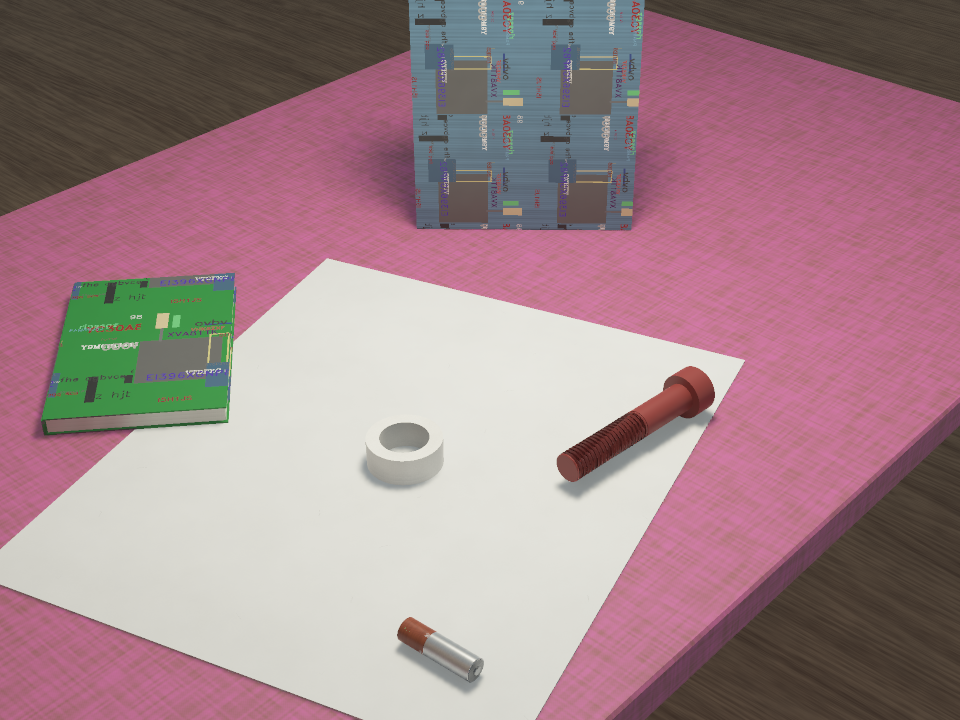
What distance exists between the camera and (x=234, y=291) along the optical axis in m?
1.11

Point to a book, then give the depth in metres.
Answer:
[143, 355], 1.012 metres

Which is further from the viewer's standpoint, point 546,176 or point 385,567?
point 546,176

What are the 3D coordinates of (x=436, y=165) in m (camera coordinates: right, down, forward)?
(-0.035, -0.155, 1.157)

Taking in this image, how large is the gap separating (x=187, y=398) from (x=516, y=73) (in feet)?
1.18

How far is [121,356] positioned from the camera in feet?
3.32

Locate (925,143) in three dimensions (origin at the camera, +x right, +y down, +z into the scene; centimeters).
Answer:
(40.3, -19.6, 131.6)

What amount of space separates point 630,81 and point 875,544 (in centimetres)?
89.0

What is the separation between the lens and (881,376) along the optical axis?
101.0cm

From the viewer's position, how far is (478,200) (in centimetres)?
117.3

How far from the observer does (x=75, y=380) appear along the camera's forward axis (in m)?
0.99

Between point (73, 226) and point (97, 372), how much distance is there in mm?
246

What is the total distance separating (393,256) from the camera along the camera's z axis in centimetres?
115.3

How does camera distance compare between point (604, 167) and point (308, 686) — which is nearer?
point (308, 686)

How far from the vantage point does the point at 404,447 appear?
94.4cm

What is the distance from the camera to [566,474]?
903mm

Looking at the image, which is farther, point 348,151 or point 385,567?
point 348,151

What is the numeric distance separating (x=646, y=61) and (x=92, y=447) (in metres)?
0.77
